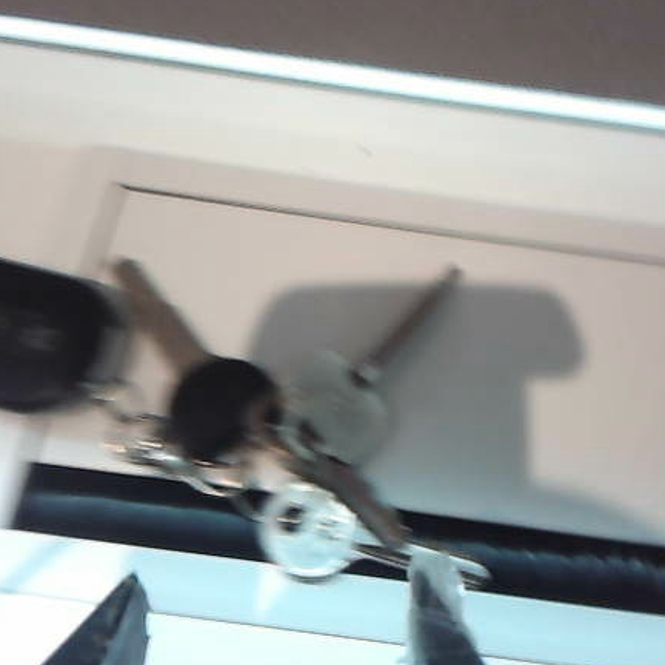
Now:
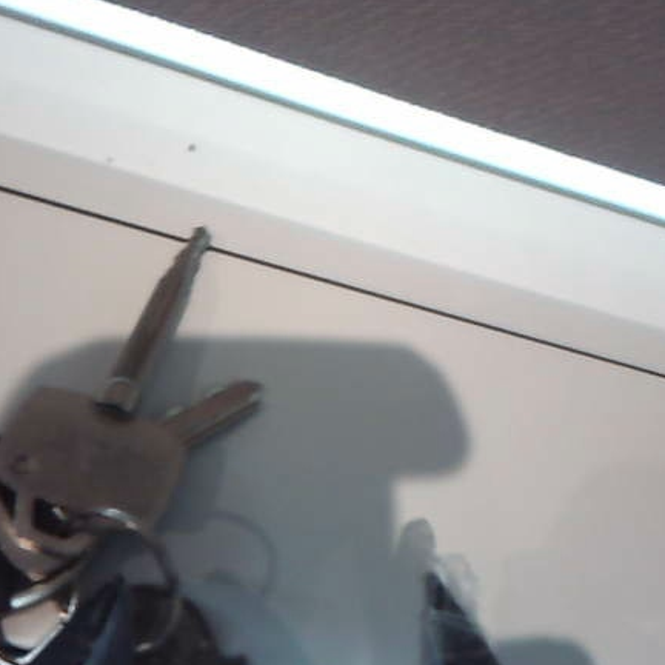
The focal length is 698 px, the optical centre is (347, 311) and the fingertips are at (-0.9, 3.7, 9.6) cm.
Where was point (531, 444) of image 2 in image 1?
[634, 348]
